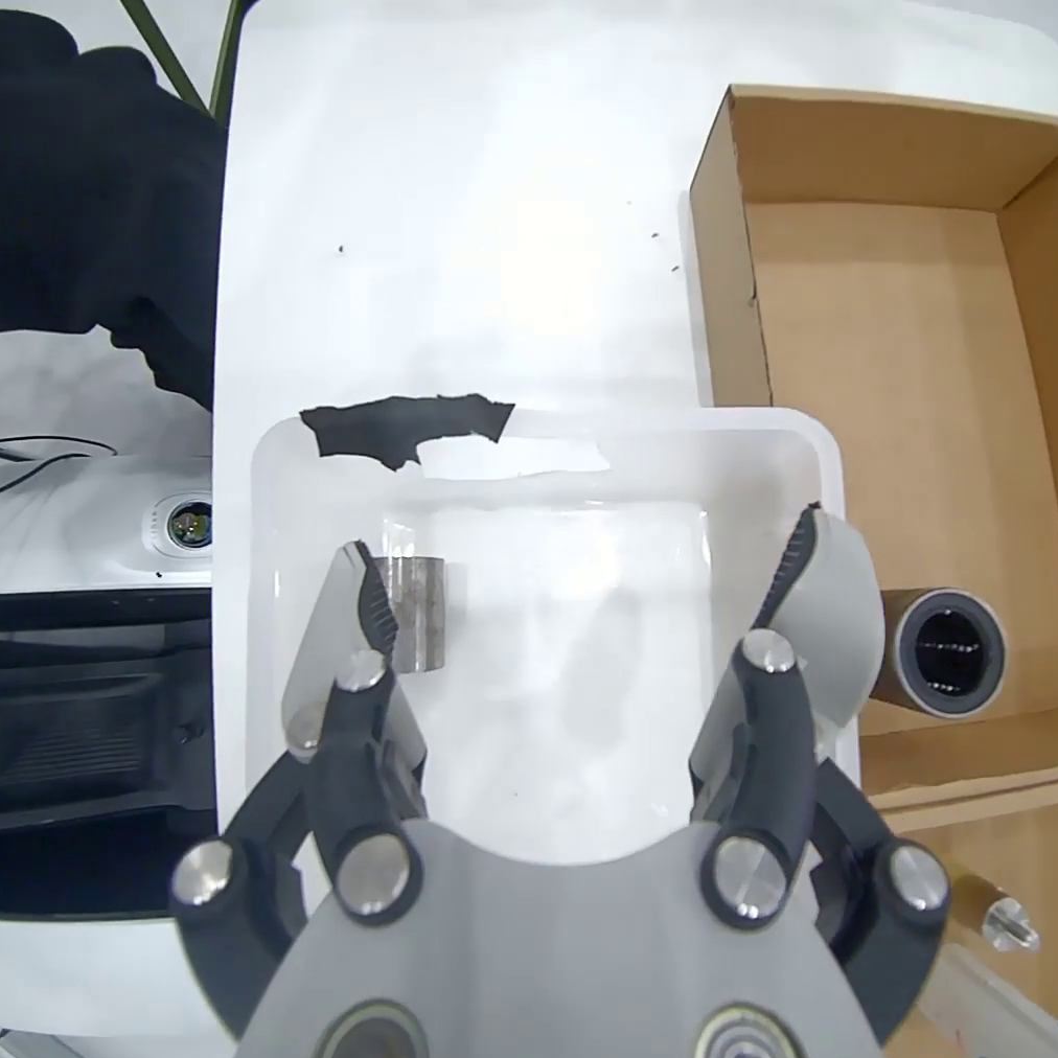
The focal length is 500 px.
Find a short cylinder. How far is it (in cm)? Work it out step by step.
Pixel: (418, 617)
Endpoints: (408, 556), (421, 673)
Size in pixels = √((421 − 408)² + (673 − 556)²) = 118 px
Actual size ≈ 5.1 cm
Depth = focal length × actual size ÷ size in pixels = 500 × 5.1 ÷ 118 = 21.6 cm
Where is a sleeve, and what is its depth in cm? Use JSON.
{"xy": [941, 654], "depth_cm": 20.3}
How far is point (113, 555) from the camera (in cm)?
44.3
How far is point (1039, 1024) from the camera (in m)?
0.178
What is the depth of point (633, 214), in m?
0.284
